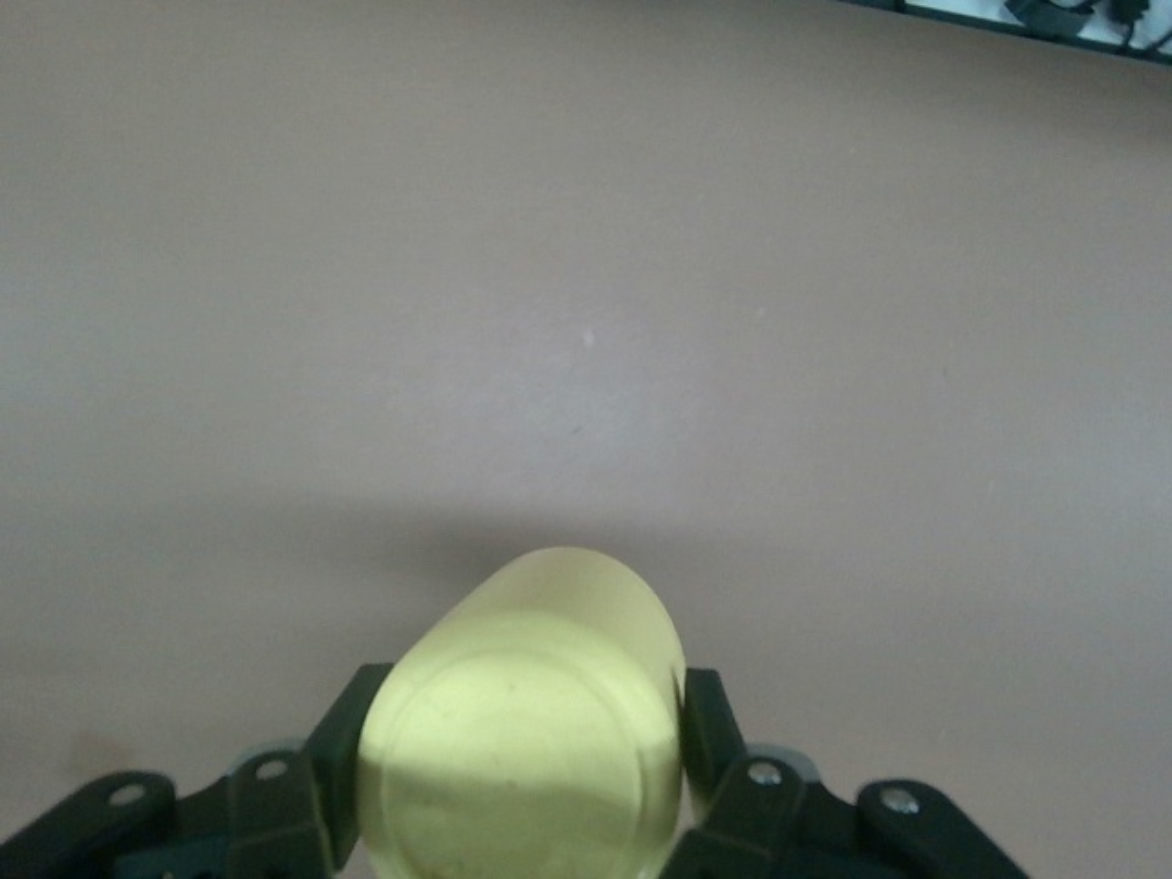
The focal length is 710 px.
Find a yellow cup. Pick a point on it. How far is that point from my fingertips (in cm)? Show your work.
Where the fingertips would meet: at (544, 700), depth: about 16.4 cm
Yellow cup: at (519, 749), depth: about 11.9 cm
Ahead = object depth - fingertip depth = 11.9 - 16.4 = -4.5 cm
Right of the fingertips: about -0.1 cm
Down from the fingertips: about -0.8 cm
Straight-line distance = sqrt(ahead^2 + right^2 + down^2) = sqrt((-4.5)^2 + (-0.1)^2 + (-0.8)^2) = 4.6 cm
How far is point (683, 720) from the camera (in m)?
0.140
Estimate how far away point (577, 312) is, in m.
0.378
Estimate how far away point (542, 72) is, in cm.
38.0
